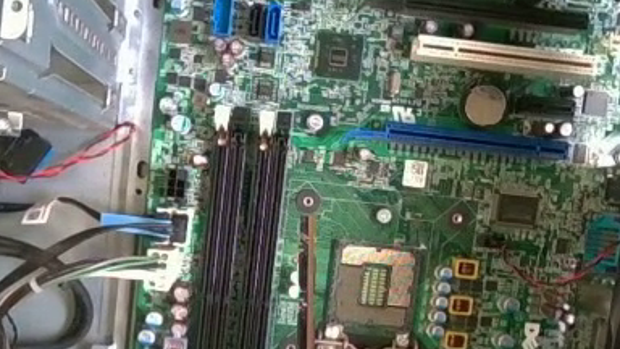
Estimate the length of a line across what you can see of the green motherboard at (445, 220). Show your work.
Real size ~ 23.0 cm
Edge pixels: (151, 182), (606, 242)
Size in the image = sqrt((606 - 151)**2 + (242 - 182)**2) = 459 px
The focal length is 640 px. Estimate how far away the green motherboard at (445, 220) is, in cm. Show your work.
Distance = focal length * real size / size in the image = 640 * 23.0 / 459 = 32.1 cm
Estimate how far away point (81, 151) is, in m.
0.320
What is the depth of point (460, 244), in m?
0.320
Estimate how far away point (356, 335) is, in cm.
32.3
